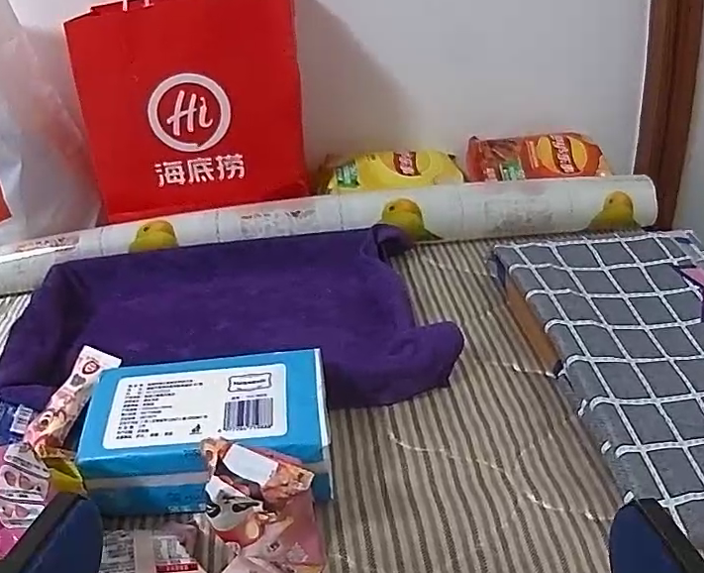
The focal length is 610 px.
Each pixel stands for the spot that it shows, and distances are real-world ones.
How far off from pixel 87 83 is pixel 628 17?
2.125 ft

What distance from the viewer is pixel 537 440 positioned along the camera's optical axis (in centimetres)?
40.5

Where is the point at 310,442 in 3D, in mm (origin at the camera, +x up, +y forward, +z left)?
(-89, 340, 24)

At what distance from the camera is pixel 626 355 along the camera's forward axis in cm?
42.9

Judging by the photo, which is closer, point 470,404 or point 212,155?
point 470,404

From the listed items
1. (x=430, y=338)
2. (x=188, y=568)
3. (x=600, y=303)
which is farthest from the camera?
(x=600, y=303)

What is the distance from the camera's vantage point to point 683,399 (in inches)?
15.46

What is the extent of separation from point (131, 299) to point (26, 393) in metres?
0.179

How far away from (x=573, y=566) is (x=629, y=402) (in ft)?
0.407

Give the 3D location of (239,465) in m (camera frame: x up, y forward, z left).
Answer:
(-0.090, 0.297, 0.057)

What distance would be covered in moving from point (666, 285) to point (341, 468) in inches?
13.52

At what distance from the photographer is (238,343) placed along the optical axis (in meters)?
0.509

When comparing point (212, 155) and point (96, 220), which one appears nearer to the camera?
point (212, 155)

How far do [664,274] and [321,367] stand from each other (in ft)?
1.132

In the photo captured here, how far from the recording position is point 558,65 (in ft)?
2.341

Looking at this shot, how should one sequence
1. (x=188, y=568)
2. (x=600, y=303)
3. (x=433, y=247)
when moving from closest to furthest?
(x=188, y=568), (x=600, y=303), (x=433, y=247)

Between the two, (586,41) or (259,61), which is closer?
(259,61)

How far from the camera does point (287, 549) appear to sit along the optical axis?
1.032ft

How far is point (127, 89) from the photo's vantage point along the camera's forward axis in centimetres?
55.9

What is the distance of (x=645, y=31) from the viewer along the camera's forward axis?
2.267 feet

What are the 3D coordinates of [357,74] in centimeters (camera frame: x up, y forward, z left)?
(25.2, 69.8, -0.7)

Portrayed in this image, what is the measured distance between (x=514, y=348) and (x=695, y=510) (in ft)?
0.703

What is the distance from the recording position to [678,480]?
1.077ft
